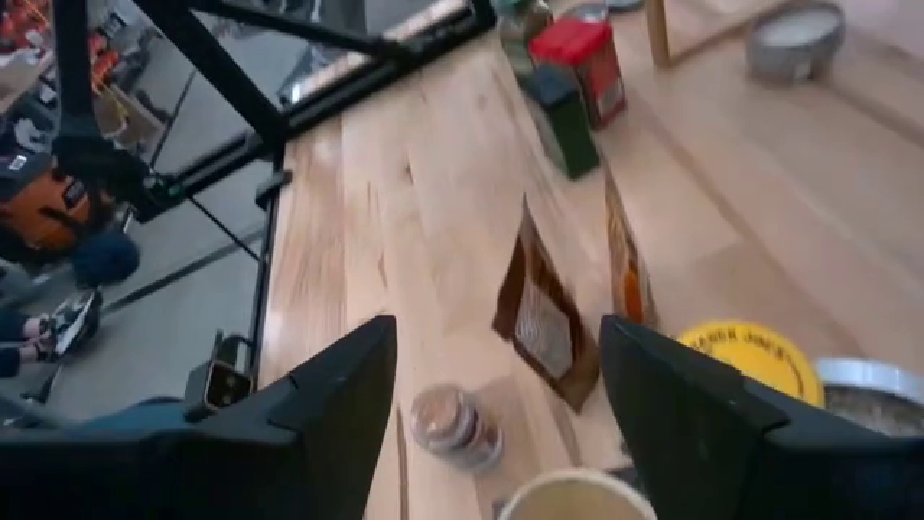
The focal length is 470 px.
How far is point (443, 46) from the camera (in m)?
0.64
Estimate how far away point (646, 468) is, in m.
0.09
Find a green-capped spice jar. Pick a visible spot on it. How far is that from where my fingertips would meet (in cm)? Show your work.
Where the fingertips would meet: pixel (504, 339), depth ~ 10.9 cm
Green-capped spice jar: pixel (553, 93), depth ~ 35.3 cm
Ahead = object depth - fingertip depth = 35.3 - 10.9 = 24.4 cm
Right of the fingertips ~ 6.1 cm
Down from the fingertips ~ -14.3 cm
Distance = sqrt(ahead**2 + right**2 + down**2) = sqrt(24.4**2 + 6.1**2 + (-14.3)**2) = 28.9 cm
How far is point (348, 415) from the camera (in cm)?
7.2
